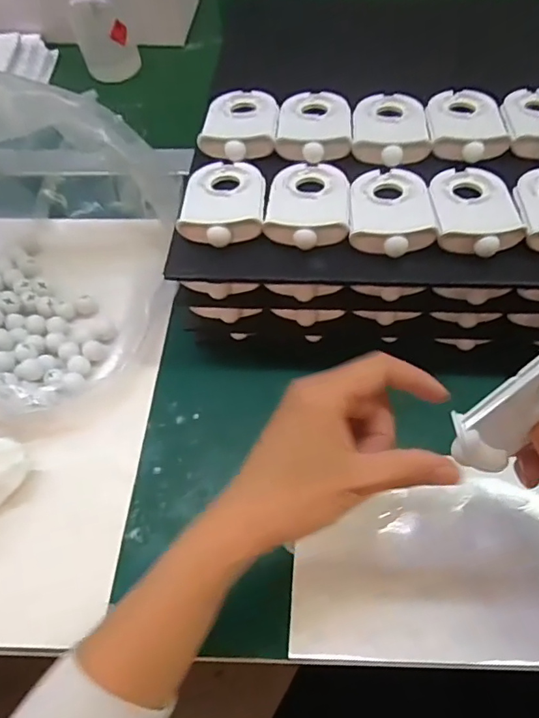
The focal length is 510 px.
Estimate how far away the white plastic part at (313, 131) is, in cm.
40.5
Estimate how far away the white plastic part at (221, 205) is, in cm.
37.0
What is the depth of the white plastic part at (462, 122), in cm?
40.1
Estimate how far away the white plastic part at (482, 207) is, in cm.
35.9
